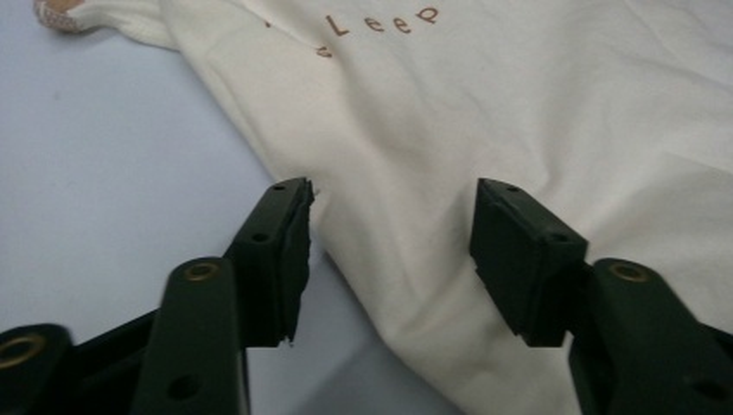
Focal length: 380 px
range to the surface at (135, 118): 0.135 m
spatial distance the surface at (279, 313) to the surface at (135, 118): 0.104 m
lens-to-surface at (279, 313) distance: 0.075 m
